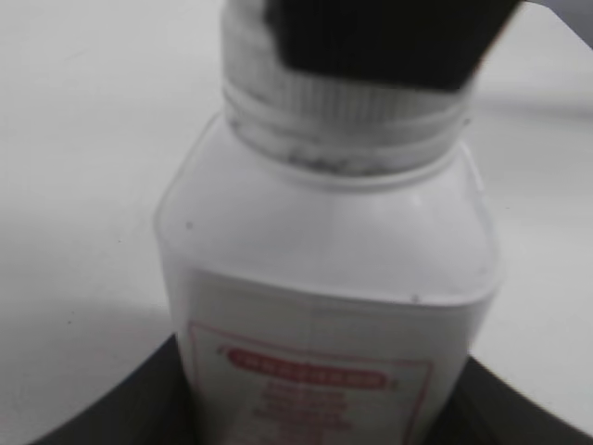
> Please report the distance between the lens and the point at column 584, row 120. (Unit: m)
0.29 m.
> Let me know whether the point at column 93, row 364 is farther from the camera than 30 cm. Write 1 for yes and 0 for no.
0
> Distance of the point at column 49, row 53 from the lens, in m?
0.31 m.
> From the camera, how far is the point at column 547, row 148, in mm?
264 mm.
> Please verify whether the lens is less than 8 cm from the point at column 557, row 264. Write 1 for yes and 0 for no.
0
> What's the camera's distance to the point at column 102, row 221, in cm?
19 cm.
